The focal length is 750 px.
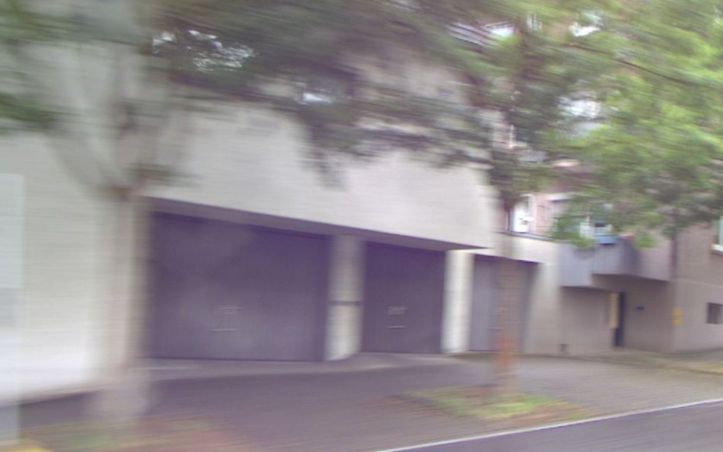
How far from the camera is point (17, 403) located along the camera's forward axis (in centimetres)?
960

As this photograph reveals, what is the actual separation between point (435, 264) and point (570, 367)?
3.82 metres

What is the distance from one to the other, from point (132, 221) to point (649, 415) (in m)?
6.81

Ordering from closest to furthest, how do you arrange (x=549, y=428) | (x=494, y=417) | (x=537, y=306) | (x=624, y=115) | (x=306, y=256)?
(x=549, y=428), (x=494, y=417), (x=624, y=115), (x=306, y=256), (x=537, y=306)

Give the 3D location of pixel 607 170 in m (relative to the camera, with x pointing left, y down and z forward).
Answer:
(-4.36, -0.91, 13.53)

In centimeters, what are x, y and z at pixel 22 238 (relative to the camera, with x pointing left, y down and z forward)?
(460, 17, 1006)

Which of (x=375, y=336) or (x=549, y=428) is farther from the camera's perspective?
(x=375, y=336)

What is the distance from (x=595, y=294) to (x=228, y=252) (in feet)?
34.9

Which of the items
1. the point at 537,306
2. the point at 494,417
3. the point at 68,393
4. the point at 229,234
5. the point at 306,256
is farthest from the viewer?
the point at 537,306

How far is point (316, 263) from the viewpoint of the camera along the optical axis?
48.1 ft

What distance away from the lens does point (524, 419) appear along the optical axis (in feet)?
30.4

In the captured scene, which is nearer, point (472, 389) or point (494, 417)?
point (494, 417)

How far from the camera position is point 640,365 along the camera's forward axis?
1462 centimetres

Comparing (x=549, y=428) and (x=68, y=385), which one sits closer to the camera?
(x=549, y=428)

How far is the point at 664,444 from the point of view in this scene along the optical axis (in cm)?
750

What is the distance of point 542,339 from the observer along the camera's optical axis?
18222mm

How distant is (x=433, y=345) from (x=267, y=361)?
5.05 metres

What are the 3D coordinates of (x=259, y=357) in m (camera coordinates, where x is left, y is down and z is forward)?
(1.79, 2.22, 12.96)

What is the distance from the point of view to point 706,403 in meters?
10.6

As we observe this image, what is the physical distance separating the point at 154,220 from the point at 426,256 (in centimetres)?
620

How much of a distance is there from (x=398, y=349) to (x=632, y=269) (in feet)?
27.4

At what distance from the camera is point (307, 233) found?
574 inches

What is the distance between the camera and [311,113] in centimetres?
854
